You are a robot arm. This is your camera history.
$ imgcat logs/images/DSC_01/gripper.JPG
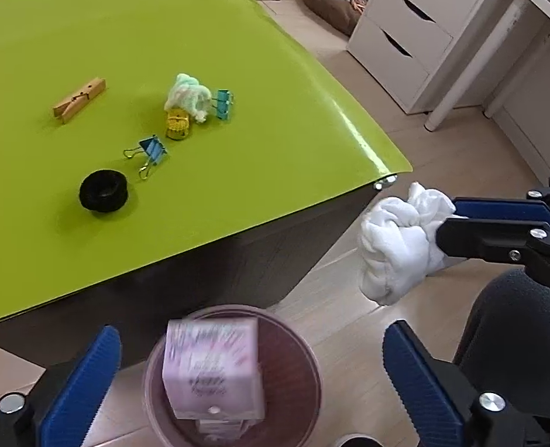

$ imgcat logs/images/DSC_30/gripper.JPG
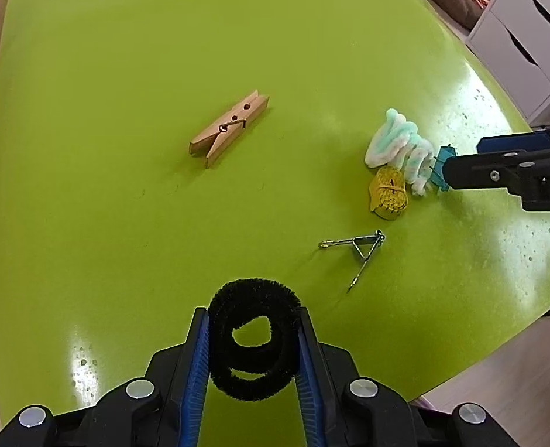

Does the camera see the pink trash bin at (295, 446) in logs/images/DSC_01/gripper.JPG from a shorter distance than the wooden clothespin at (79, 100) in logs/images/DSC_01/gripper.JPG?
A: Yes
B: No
B

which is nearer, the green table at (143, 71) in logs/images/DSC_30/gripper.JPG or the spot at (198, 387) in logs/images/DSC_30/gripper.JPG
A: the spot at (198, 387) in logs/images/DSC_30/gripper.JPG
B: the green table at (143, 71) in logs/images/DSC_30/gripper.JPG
A

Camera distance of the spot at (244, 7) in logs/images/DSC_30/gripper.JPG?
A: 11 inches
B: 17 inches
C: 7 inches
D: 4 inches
A

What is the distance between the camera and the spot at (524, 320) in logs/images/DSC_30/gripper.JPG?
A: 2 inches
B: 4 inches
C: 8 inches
C

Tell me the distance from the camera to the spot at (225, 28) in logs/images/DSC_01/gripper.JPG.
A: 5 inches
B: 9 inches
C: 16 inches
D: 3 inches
C

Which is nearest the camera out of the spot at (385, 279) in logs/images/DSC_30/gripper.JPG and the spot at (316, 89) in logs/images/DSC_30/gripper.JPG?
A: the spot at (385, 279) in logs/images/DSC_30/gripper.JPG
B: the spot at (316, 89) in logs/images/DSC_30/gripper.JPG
A

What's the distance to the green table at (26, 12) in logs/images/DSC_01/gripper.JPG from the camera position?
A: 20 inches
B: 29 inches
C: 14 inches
C

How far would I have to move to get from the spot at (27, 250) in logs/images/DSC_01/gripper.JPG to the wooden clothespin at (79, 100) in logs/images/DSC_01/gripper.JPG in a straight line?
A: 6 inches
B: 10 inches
A

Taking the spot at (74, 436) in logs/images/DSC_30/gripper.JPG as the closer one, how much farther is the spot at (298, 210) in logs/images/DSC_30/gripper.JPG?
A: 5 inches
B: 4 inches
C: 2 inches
A

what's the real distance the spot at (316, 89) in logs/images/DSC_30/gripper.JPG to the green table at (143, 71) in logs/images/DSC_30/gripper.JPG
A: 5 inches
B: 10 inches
A

